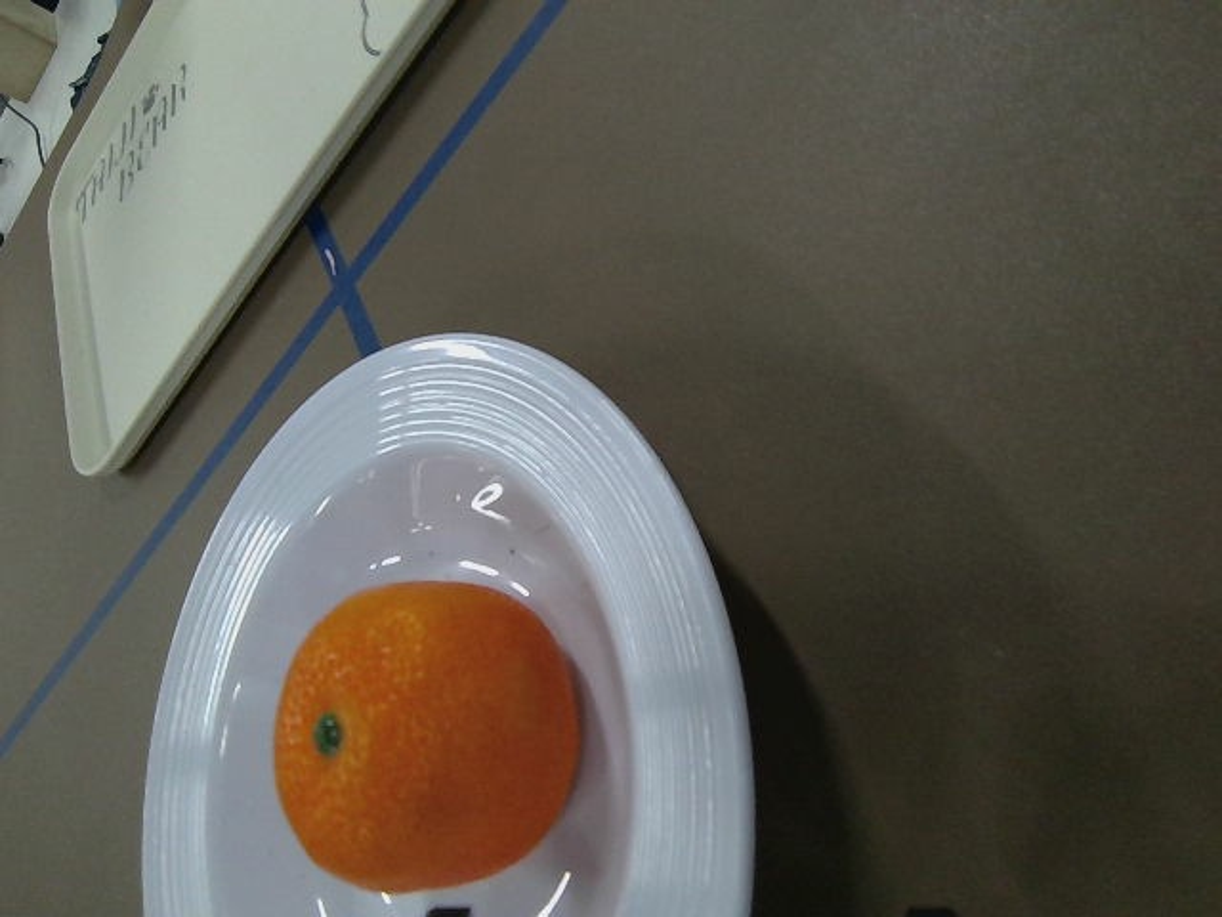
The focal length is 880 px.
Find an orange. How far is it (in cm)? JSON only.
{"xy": [426, 717], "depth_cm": 16.6}
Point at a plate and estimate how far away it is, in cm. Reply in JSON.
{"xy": [461, 457], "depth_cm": 21.4}
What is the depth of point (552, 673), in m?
0.185
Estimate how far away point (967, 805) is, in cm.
16.0
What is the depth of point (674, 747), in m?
0.158
